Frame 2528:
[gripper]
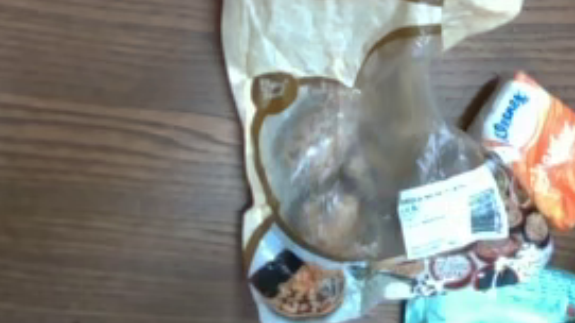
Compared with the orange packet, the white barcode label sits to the left in the photo.
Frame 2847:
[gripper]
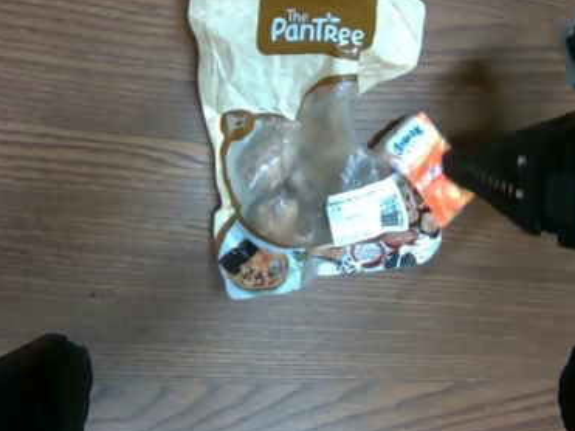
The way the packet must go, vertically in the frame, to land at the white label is down.
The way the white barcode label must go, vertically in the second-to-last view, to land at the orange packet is up.
